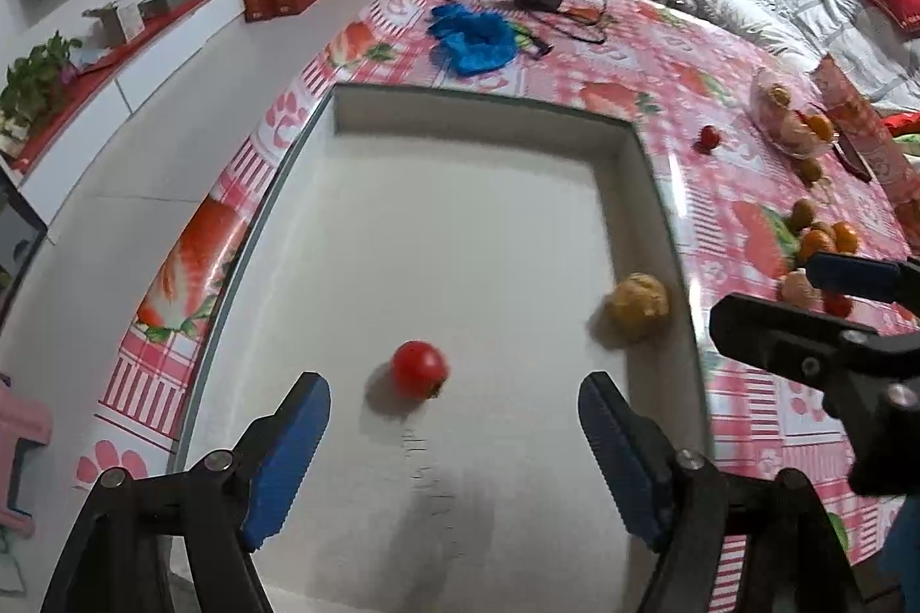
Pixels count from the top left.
will need to grip the red cherry tomato seen at [417, 366], how wide is it
In metres, please. Format: JSON
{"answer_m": 0.022}
how far is the blue cloth seen at [479, 41] from the red cherry tomato seen at [417, 366] in real life
In metres, please. Format: JSON
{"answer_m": 0.319}
Next: the red cherry tomato seen at [417, 366] or the blue cloth seen at [479, 41], which is closer to the camera? Format: JSON
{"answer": "red cherry tomato"}
